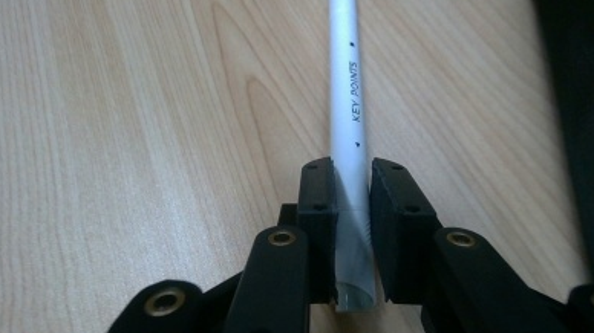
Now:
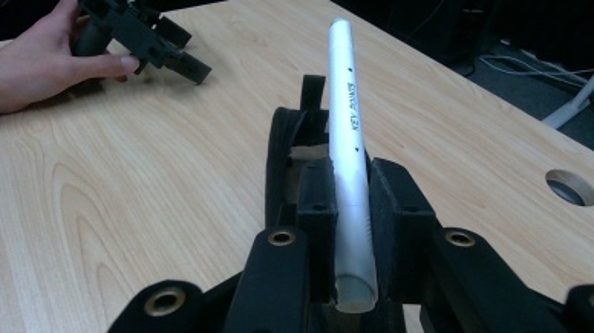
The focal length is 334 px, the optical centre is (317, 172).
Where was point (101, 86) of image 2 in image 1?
out of view
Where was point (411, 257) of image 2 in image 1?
on the gripper
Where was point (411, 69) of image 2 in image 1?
out of view
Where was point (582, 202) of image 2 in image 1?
out of view
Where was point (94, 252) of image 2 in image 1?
[240, 59]
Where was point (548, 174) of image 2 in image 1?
out of view
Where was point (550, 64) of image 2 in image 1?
out of view
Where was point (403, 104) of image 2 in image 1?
out of view
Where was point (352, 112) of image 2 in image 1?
moved
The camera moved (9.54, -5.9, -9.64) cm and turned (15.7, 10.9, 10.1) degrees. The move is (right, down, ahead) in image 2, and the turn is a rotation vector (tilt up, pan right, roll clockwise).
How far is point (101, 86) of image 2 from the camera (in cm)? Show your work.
Same point in image 1: out of view, so can't triangulate
Estimated depth ≈ 37.0 cm
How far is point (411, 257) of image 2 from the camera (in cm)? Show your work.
Same point in image 1: it moves with the camera, so can't triangulate
Estimated depth ≈ 7.8 cm
